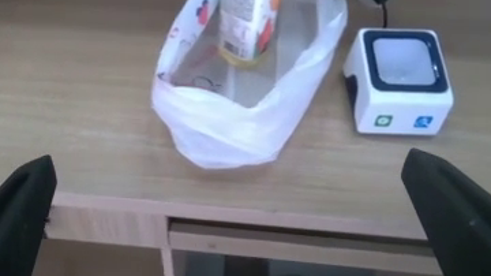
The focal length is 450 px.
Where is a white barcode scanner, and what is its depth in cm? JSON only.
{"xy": [398, 89], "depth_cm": 49.5}
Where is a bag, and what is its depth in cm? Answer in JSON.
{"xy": [232, 109], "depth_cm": 43.3}
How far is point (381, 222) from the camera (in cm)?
47.1
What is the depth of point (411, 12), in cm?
66.3
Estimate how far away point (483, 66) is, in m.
0.600
